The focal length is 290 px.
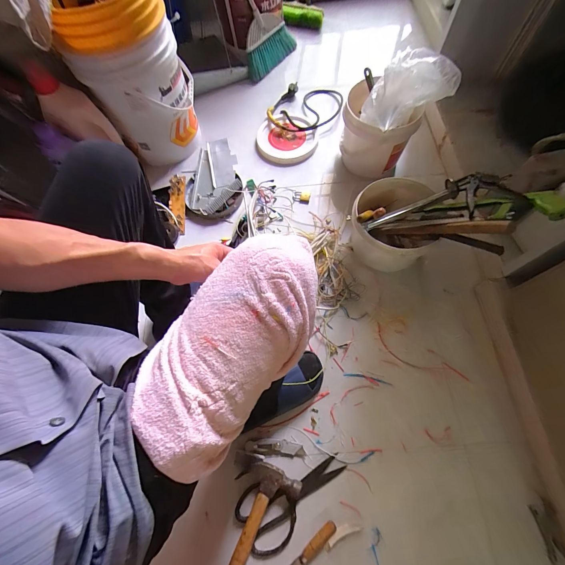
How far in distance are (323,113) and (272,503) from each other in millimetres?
1340

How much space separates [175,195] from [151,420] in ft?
2.60

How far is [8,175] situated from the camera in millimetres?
812

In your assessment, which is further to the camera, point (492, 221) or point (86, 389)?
point (492, 221)

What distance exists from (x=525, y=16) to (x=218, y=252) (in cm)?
120.5

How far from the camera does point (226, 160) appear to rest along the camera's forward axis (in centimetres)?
100.7

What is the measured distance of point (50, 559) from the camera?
0.19 metres

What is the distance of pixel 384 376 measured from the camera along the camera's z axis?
2.387ft

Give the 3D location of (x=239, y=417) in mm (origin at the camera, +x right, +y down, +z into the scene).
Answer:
(-52, 162, 343)

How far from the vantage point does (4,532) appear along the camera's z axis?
0.568ft

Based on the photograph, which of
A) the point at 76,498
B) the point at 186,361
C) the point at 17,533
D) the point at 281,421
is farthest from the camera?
the point at 281,421

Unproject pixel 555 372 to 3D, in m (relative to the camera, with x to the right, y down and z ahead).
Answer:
(0.542, 0.179, 0.568)

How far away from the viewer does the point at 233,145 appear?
4.173 feet

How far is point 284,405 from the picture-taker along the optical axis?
0.68 metres

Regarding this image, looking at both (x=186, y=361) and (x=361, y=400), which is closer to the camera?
(x=186, y=361)

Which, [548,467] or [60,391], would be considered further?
[548,467]

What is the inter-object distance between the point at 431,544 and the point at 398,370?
0.35 metres

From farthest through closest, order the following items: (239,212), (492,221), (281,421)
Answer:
(239,212), (281,421), (492,221)

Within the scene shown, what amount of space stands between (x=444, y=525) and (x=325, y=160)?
1.05 m

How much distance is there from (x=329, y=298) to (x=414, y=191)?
382 millimetres

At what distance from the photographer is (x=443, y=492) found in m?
0.62

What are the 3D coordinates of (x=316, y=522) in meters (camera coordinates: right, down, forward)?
(0.073, 0.516, 0.615)

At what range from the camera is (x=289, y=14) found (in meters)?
1.16
